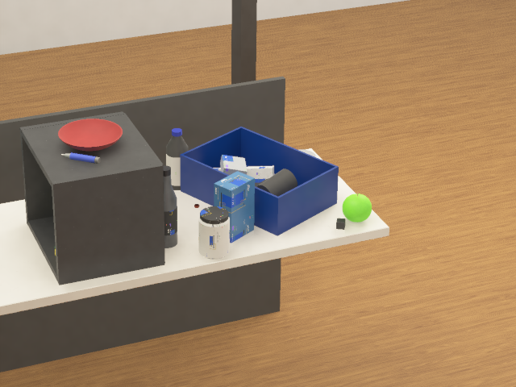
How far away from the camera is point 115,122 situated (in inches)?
156.59

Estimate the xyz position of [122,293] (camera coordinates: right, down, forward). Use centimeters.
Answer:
(-44.3, 32.7, 477.9)

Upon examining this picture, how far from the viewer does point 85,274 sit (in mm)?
3818

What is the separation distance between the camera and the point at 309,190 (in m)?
4.08

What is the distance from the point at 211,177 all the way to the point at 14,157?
657mm

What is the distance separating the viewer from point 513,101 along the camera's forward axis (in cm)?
663.5

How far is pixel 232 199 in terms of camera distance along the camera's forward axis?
3.94 m

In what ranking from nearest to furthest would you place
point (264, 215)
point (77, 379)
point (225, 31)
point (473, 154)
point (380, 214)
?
point (264, 215) → point (77, 379) → point (380, 214) → point (473, 154) → point (225, 31)

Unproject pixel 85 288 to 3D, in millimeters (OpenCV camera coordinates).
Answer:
(-449, 247, 3792)

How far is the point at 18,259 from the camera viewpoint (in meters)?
3.92

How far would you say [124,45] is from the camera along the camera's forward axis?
7.15 metres

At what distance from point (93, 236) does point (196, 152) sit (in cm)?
58.4

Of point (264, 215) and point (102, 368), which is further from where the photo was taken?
point (102, 368)

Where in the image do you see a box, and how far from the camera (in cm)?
(237,202), 396.5 cm

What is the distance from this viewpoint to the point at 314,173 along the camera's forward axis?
4223 millimetres

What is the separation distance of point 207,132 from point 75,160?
0.91 meters

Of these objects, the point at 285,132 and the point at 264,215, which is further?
the point at 285,132

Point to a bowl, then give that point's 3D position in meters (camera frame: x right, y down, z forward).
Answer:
(90, 134), at (-0.449, -0.159, 3.903)

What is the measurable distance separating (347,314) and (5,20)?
273.0cm
